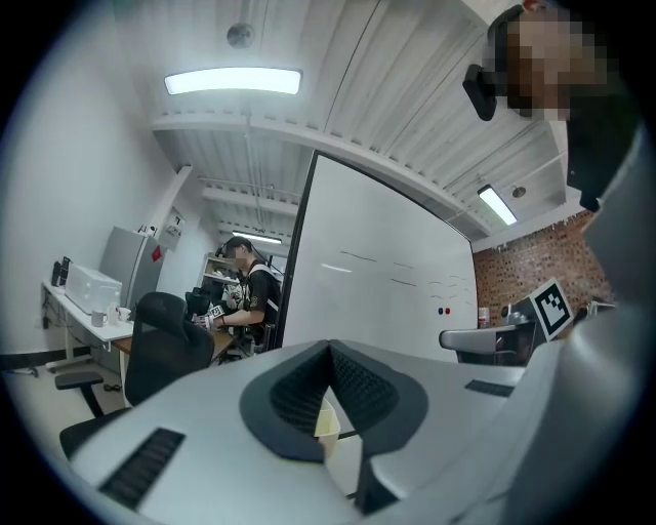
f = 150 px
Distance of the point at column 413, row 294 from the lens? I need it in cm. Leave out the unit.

54.3

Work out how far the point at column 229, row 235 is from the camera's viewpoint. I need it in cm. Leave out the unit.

439.7

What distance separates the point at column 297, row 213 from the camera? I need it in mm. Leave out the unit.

430

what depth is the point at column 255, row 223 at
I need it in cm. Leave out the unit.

398.8

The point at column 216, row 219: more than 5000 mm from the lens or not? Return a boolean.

False

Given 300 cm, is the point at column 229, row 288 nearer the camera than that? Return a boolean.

True

